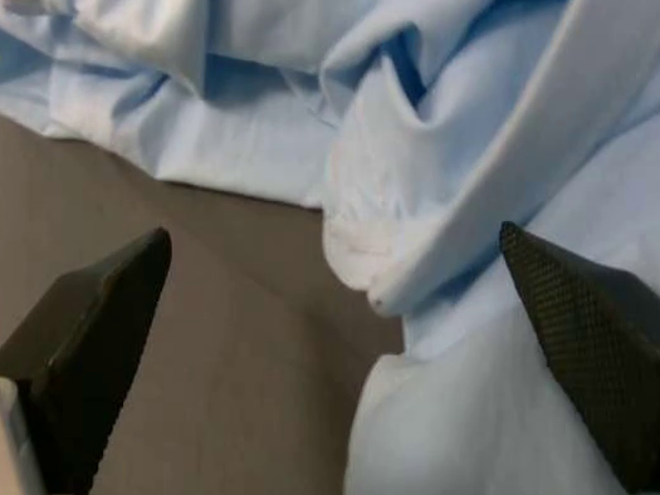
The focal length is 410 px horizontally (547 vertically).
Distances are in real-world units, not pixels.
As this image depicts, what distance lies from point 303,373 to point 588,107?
12.9 cm

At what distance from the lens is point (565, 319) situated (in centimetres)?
9.9

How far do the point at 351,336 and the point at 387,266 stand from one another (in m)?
0.033

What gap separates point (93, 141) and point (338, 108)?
0.563ft

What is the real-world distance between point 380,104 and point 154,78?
14.8 cm

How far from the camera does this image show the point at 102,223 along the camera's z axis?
9.75 inches

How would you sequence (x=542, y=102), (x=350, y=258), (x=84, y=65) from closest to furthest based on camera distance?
1. (x=542, y=102)
2. (x=350, y=258)
3. (x=84, y=65)

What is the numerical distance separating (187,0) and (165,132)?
0.069 meters

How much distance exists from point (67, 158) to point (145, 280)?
22.9cm

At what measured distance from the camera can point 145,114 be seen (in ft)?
0.755

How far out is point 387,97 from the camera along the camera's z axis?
0.158 meters

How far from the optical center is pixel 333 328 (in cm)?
18.5

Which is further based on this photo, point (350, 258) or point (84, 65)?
point (84, 65)

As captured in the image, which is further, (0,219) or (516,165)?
(0,219)

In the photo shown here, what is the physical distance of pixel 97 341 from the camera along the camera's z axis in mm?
81

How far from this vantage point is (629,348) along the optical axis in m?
0.081

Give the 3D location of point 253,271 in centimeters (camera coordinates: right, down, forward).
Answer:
(-3.9, 0.9, 20.5)

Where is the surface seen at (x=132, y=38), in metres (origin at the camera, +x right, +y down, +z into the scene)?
(-0.100, -0.080, 0.198)

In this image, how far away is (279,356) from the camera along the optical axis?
189 millimetres

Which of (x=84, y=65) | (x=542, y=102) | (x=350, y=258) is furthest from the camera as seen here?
(x=84, y=65)

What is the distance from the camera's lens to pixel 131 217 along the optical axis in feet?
0.789

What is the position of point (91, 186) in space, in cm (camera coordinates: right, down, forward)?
(-16.0, -3.0, 26.0)
